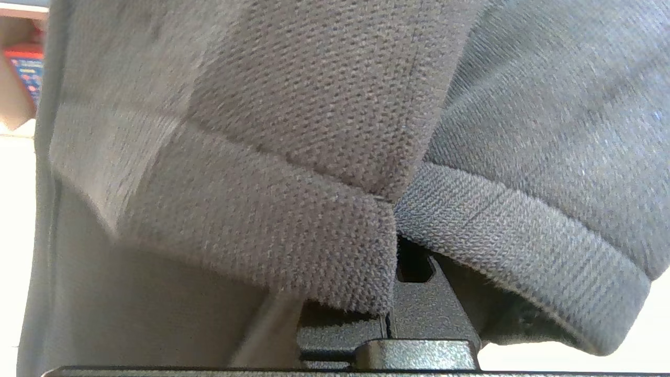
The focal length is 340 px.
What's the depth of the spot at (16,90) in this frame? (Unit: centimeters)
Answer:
I'd say 96.0 centimeters.
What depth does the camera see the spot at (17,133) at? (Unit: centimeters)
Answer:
Looks like 97.3 centimeters.
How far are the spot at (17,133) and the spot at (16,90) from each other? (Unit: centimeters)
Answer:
approx 12.2 centimeters
